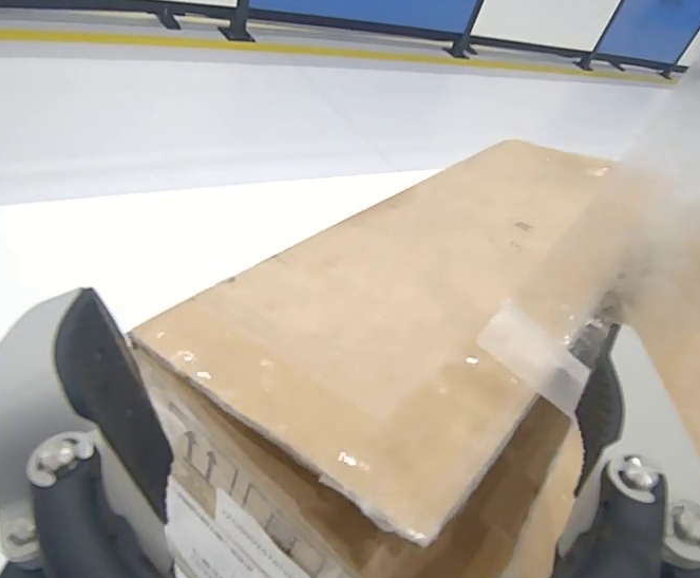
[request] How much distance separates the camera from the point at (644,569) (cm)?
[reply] 6.7cm.
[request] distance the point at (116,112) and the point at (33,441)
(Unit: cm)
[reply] 190.7cm.
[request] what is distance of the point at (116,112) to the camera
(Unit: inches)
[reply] 67.6in.
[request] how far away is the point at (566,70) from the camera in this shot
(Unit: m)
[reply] 3.805m.
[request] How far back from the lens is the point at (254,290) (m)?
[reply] 0.177m.
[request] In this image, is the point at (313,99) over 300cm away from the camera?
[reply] No.
